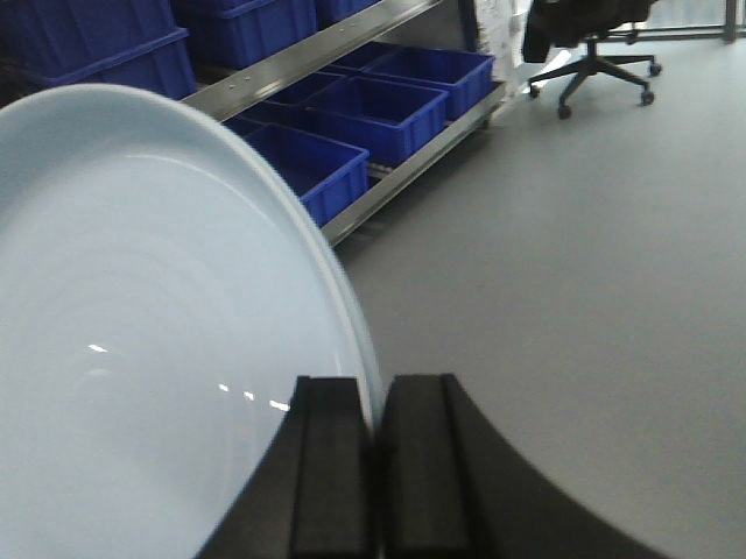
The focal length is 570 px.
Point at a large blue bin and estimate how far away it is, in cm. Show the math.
Location: (462, 75)
Edge pixels: (379, 78), (490, 88)
Size in pixels = √((490 - 379)² + (88 - 78)²) = 111 px
Real size ≈ 50.1 cm
Depth = focal length × real size / size in pixels = 570 × 50.1 / 111 = 257.3 cm
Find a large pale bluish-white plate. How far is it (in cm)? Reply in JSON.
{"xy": [171, 285], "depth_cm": 16.3}
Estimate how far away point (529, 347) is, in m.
1.526
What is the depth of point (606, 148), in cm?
235.4
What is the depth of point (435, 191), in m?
2.431
